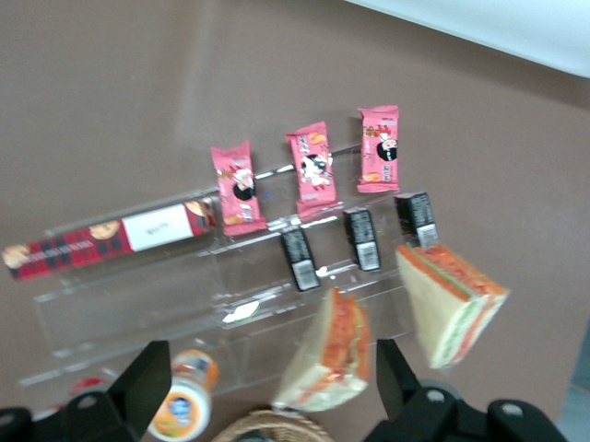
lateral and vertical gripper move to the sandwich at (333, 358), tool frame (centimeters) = 3.9 right and 8.9 down
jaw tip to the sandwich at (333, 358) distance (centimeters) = 17.9
